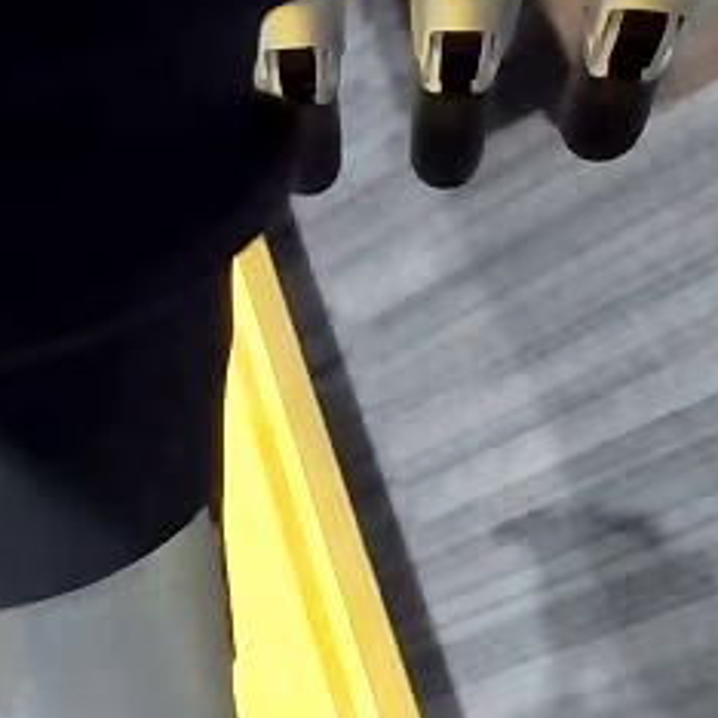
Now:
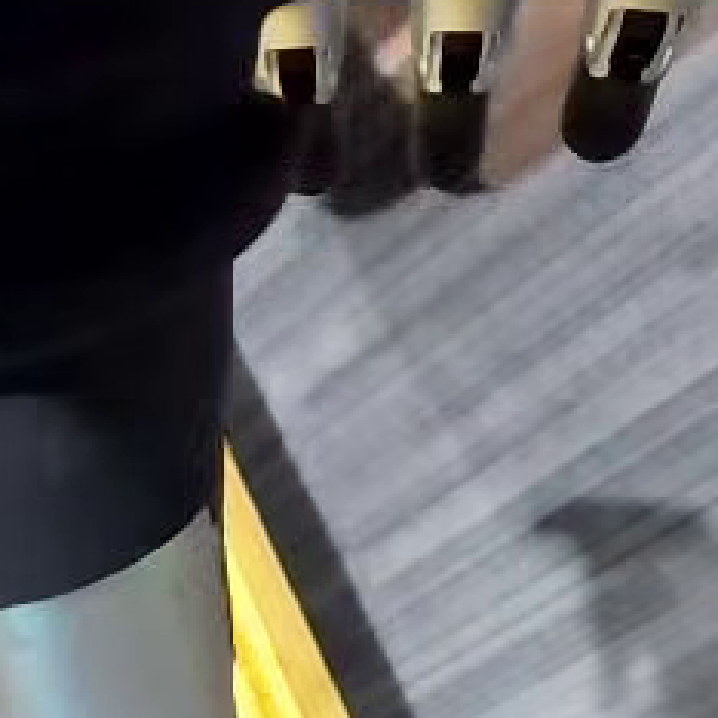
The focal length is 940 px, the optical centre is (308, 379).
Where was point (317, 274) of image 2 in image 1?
[400, 196]
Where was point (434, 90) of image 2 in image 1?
on the gripper
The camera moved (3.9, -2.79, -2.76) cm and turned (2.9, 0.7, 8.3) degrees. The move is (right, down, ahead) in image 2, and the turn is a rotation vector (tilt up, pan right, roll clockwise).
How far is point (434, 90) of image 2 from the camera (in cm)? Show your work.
In image 1: it moves with the camera, so can't triangulate
Depth ≈ 17.5 cm
